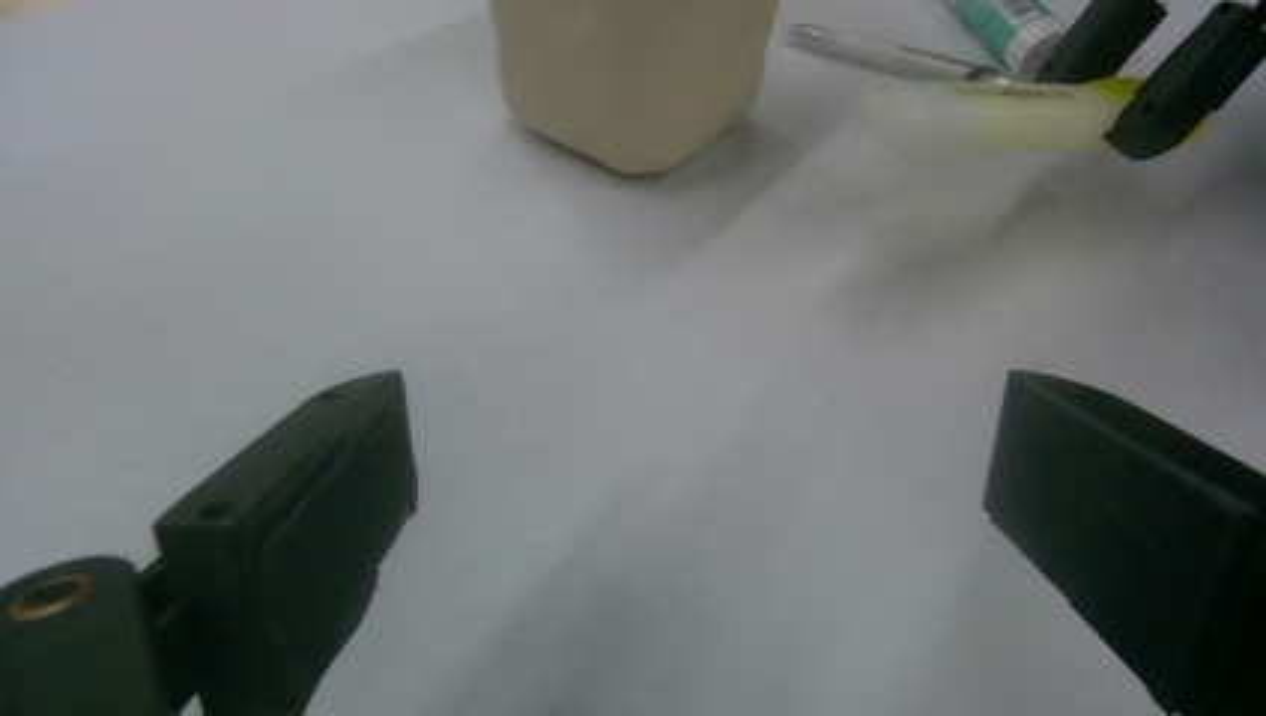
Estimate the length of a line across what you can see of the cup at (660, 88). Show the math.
True size ≈ 9.3 cm
Endpoints: (503, 88), (756, 88)
Apparent size = 756 - 503 = 253 px
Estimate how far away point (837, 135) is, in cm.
26.0
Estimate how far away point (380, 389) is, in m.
0.086
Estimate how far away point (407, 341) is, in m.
0.184
